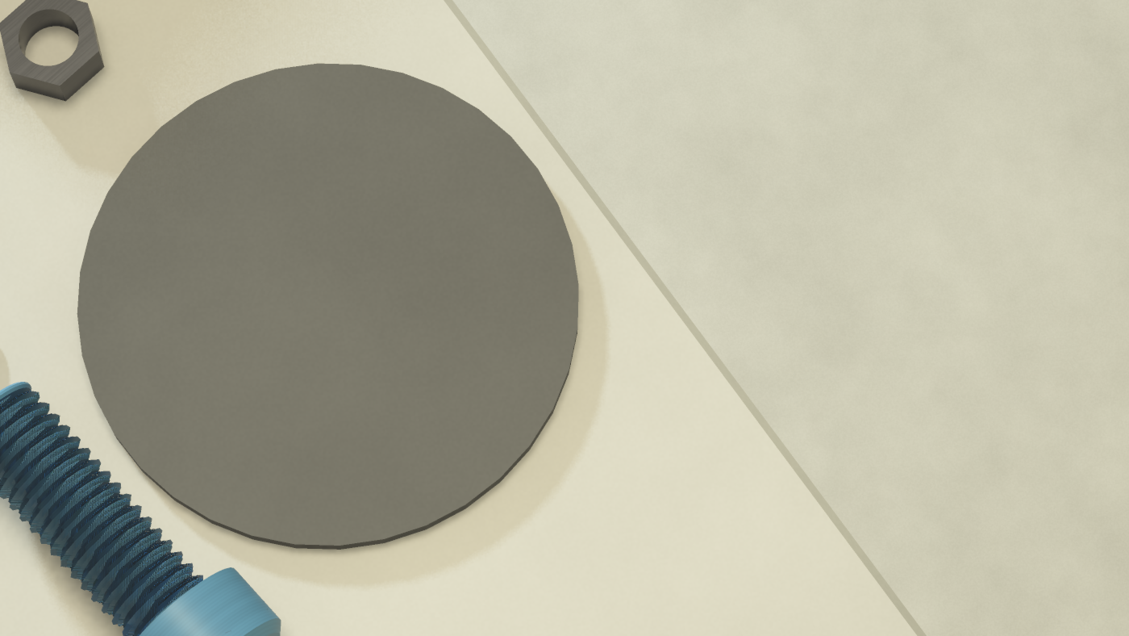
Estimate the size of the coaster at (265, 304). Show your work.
Physical size: about 10.4 cm
Opposite edges: (78, 300), (577, 312)
Size in pixels = sqrt((577 - 78)^2 + (312 - 300)^2) = 499 px
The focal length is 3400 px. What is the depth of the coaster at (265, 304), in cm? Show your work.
Distance from the camera = focal length * physical size / size in pixels = 3400 * 10.4 / 499 = 70.9 cm
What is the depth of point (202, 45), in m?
0.728
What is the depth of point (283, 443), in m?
0.700
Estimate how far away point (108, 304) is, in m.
0.708
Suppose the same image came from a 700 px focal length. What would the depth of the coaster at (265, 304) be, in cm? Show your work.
Distance from the camera = focal length * physical size / size in pixels = 700 * 10.4 / 499 = 14.6 cm
